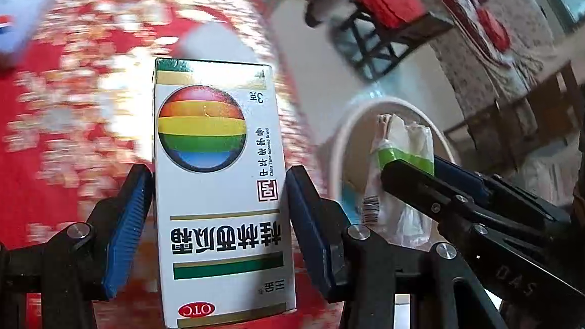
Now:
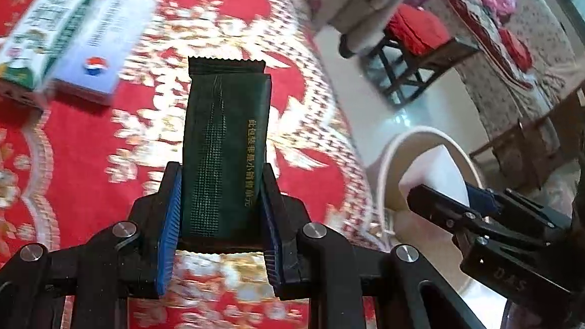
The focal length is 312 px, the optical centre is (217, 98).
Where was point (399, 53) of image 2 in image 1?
[371, 26]
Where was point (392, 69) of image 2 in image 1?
[364, 42]
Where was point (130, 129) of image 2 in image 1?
[33, 93]
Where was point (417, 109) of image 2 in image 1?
[390, 84]
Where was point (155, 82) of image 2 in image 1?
[66, 40]
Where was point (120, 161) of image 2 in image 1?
[20, 128]
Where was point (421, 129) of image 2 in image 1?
[389, 100]
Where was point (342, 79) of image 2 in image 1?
[311, 51]
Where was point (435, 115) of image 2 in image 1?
[409, 91]
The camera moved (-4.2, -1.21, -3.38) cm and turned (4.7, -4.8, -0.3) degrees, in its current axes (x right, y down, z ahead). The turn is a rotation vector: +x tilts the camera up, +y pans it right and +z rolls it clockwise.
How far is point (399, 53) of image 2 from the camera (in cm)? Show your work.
In image 1: (371, 26)
Lens distortion: too large to triangulate
Depth ≈ 150.9 cm
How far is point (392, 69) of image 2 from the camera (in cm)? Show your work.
In image 1: (364, 42)
Lens distortion: too large to triangulate
Depth ≈ 141.7 cm
